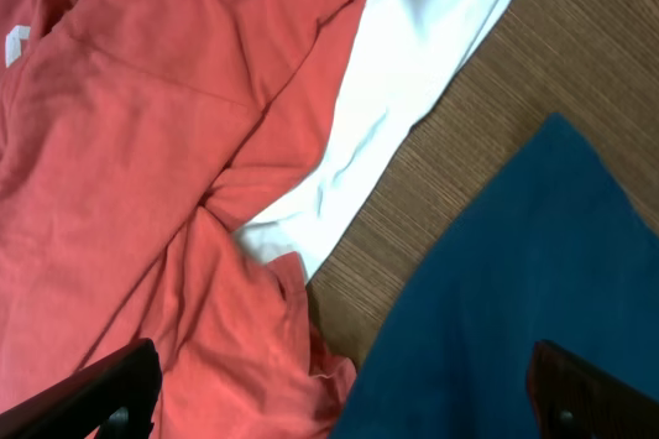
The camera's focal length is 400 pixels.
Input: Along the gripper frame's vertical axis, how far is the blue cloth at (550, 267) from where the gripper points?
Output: 74 millimeters down
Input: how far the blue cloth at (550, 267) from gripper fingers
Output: 217 millimeters
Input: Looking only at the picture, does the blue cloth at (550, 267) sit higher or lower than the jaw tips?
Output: higher
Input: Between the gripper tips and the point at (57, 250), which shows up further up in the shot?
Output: the point at (57, 250)
